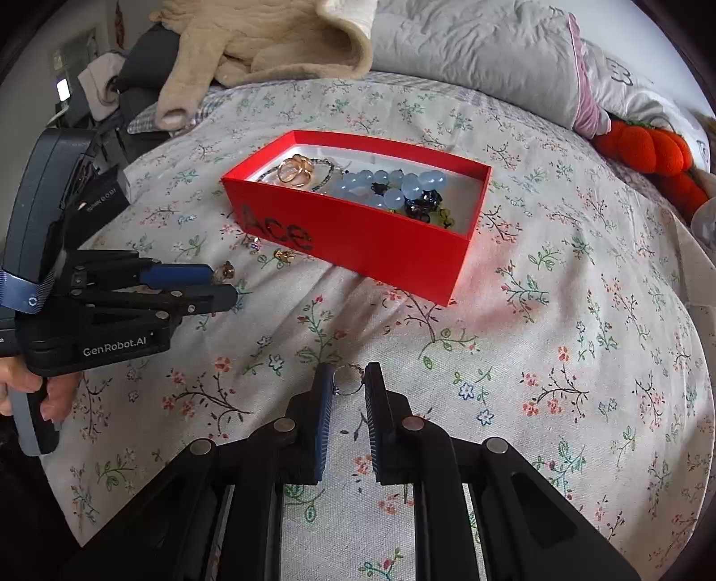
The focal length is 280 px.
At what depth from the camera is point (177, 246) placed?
8.21 inches

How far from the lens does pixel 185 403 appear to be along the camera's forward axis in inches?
5.14

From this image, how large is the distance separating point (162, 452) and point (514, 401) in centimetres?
19.9

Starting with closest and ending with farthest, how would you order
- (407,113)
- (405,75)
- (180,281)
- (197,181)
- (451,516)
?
(451,516), (180,281), (197,181), (407,113), (405,75)

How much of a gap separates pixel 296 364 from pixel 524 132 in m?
0.45

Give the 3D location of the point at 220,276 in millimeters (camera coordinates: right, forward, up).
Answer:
(-97, 190, 19)

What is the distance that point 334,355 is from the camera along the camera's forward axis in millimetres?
152

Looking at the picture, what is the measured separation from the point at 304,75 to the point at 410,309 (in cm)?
56.5

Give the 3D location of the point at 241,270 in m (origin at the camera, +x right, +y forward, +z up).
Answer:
(-0.081, 0.194, 0.024)

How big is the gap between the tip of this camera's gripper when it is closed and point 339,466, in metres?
0.04

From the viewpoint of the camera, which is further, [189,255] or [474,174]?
[189,255]

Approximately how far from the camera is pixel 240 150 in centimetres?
30.5

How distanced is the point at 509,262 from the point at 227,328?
8.10 inches

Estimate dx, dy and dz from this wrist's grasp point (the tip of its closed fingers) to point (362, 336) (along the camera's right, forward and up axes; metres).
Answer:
(0.006, 0.024, 0.017)

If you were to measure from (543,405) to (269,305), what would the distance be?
182 millimetres

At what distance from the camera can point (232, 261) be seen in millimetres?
200

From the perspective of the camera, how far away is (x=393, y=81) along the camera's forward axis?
0.43 metres

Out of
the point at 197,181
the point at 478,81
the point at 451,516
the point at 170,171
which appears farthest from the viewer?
the point at 478,81

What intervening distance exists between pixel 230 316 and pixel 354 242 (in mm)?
93

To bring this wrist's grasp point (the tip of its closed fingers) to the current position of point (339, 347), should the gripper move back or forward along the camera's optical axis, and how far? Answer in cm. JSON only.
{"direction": "forward", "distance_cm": 2.5}

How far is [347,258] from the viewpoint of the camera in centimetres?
17.9

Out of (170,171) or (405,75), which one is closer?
(170,171)

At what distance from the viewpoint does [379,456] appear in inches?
2.60

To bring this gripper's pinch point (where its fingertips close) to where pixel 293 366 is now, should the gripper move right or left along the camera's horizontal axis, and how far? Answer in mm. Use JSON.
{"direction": "left", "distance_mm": 33}

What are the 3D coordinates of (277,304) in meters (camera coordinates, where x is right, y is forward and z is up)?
(-0.048, 0.176, -0.001)

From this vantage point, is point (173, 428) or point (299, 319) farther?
point (299, 319)

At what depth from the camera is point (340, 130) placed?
0.37 metres
